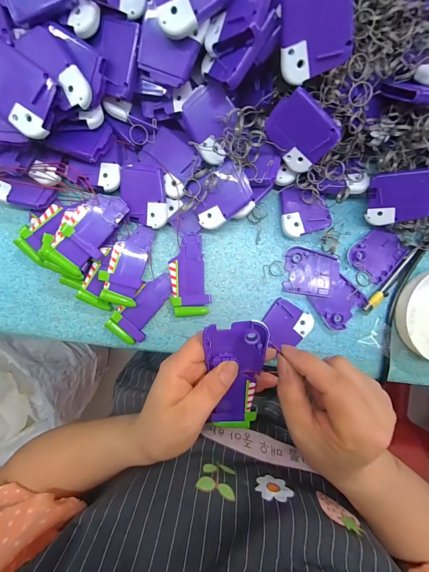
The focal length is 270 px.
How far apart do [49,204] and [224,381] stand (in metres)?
0.26

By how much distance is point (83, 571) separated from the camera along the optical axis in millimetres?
183

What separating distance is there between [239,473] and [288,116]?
1.127 feet

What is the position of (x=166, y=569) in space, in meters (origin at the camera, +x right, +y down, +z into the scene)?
(-0.034, 0.199, 0.187)

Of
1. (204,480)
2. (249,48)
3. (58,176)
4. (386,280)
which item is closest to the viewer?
(249,48)

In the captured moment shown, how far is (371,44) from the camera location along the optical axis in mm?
228

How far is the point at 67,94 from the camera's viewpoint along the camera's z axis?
8.92 inches

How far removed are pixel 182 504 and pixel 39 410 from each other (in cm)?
63.2

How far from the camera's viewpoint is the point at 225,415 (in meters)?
0.26

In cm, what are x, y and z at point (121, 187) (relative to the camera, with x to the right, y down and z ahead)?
(-9.9, -10.5, 28.4)

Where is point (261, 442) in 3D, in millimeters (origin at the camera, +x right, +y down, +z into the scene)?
(55, 182, 311)

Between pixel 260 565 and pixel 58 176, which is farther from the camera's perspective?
pixel 58 176

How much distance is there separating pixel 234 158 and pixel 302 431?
245 mm

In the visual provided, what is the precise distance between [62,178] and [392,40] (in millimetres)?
330

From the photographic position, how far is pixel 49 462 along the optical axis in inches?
10.88

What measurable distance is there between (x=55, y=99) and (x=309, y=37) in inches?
8.26

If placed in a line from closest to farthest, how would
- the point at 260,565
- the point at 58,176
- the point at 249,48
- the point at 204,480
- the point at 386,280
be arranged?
the point at 260,565 < the point at 249,48 < the point at 204,480 < the point at 58,176 < the point at 386,280

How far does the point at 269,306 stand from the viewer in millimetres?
311

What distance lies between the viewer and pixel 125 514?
0.21 m

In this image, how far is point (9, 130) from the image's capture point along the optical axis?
23.2cm

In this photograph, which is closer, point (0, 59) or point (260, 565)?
point (260, 565)

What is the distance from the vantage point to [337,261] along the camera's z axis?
1.001 feet

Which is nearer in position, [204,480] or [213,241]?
[204,480]
